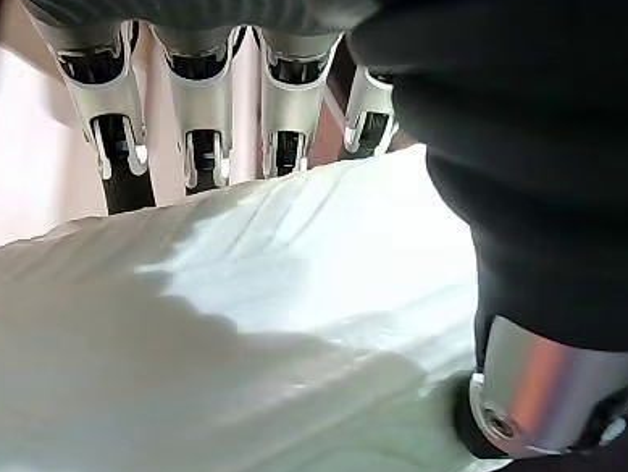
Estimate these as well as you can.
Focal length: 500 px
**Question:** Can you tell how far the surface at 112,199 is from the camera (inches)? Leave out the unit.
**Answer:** 5.4

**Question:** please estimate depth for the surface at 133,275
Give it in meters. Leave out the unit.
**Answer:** 0.107

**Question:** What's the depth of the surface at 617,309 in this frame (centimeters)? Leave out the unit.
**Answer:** 7.5

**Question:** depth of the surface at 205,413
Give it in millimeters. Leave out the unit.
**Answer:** 98

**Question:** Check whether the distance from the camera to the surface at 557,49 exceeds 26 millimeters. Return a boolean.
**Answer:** true

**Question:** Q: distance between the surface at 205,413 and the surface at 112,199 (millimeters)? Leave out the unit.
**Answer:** 70

